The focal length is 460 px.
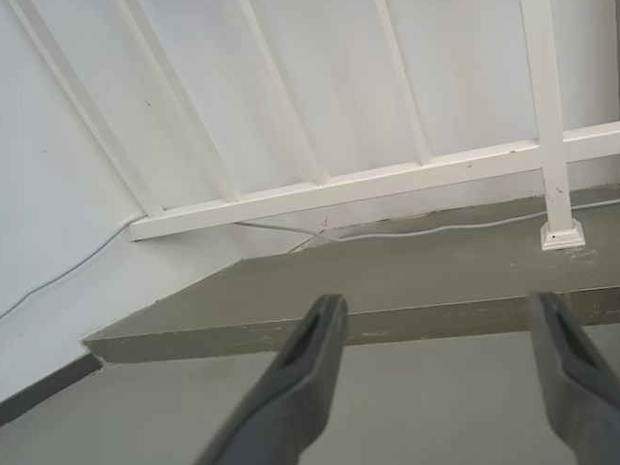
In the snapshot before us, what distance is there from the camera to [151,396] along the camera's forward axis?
0.95 meters

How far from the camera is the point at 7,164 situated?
950 mm

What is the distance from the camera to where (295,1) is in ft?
3.07

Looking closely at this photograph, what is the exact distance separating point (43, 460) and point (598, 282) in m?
1.01

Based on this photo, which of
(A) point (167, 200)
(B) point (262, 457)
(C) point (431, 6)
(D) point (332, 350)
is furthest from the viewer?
(A) point (167, 200)

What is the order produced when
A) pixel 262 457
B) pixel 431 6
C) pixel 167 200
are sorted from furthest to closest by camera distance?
pixel 167 200 → pixel 431 6 → pixel 262 457

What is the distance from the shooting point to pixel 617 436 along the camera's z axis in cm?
5.9

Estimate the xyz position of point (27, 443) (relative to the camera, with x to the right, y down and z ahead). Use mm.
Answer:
(-538, 409, 984)

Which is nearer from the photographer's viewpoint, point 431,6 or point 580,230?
point 580,230

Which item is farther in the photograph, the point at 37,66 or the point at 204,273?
the point at 204,273

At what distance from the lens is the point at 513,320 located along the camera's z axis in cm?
66.5

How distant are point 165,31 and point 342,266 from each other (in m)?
0.60

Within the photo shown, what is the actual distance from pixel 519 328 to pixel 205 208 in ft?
2.07

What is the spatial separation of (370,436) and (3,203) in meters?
0.79

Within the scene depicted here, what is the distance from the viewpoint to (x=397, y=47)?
0.67 m

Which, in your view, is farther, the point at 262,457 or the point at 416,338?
the point at 416,338

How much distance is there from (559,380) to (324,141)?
1012mm

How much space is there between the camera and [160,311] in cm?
108.2

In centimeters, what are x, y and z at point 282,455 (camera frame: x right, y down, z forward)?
(-0.4, 3.6, 7.3)

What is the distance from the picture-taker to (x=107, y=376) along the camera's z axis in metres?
1.08

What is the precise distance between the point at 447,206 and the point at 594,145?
0.42m

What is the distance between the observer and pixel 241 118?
110.8cm

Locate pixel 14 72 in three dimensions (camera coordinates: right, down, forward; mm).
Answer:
(-487, -267, 912)
